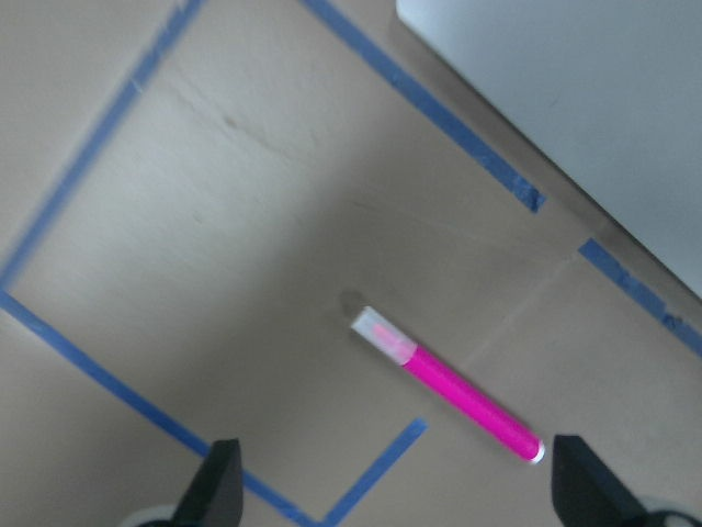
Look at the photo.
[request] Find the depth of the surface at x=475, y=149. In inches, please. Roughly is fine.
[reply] The depth is 12 inches.
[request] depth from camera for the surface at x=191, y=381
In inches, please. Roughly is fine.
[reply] I'd say 14 inches.
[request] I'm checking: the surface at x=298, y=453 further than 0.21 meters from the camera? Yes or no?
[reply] Yes
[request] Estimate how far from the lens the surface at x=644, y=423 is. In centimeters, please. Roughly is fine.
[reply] That's 34 centimeters.
